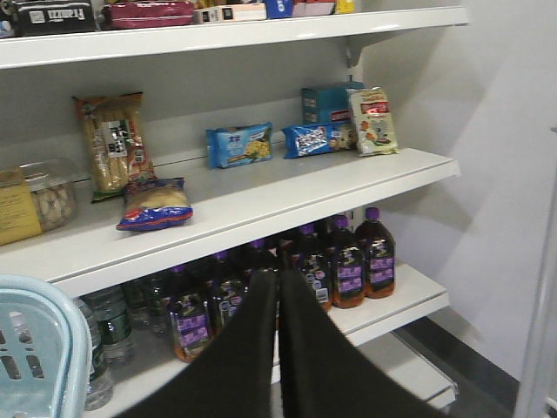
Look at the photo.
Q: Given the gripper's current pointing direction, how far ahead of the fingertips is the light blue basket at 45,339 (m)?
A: 0.124 m from the fingertips.
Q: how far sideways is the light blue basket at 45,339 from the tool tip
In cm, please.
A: Approximately 14.4 cm to the left.
